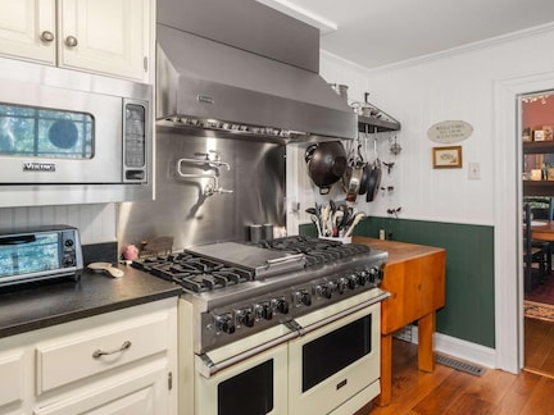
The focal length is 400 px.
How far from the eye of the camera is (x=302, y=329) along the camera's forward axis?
6.00ft

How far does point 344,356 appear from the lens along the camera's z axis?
2.12 meters

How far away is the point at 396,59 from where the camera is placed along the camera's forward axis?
3.17 meters

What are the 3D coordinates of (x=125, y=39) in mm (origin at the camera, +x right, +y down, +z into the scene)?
(-606, -674, 1580)

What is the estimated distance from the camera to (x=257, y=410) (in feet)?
5.64

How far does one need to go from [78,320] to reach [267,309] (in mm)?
714

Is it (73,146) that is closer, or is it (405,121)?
(73,146)

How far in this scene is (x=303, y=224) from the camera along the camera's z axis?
9.55 feet

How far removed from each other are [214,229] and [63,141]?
107 cm

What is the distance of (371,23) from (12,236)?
2228 mm

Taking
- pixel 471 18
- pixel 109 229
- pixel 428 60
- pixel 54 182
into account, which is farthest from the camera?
pixel 428 60

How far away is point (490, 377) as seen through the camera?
2737 millimetres

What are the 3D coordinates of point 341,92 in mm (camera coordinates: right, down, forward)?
(443, -790, 2741)

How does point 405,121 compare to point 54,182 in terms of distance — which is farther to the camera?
point 405,121

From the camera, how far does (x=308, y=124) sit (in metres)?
2.10

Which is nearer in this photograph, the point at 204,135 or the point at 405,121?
the point at 204,135

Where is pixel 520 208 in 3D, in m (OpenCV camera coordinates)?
(1.63, 0.00, 2.72)

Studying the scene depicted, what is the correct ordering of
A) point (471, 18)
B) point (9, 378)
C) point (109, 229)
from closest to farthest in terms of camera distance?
point (9, 378) < point (109, 229) < point (471, 18)

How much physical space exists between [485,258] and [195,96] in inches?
91.7

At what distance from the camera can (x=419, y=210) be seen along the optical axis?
3.22 meters

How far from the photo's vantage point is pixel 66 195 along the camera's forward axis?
1459 millimetres

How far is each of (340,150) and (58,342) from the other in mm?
2145

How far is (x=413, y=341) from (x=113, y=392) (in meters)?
2.57
